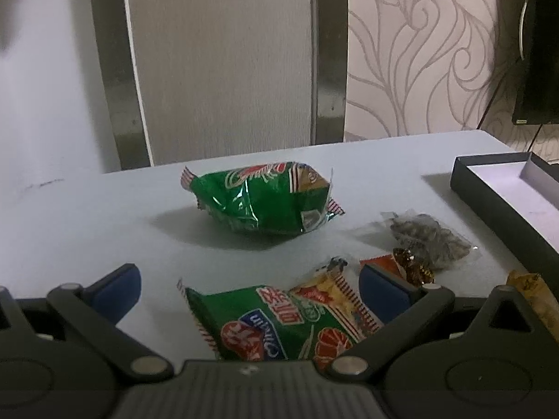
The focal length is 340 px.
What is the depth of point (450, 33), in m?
0.56
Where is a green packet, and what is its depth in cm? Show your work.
Pixel: (285, 198)
Endpoints: (197, 204), (329, 196)
Size in pixels = √((329 - 197)² + (204 - 196)²) = 132 px
True size ≈ 10.6 cm
Distance = focal length · true size / size in pixels = 340 · 10.6 / 132 = 27.3 cm
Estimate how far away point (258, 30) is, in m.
0.48
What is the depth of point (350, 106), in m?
0.62
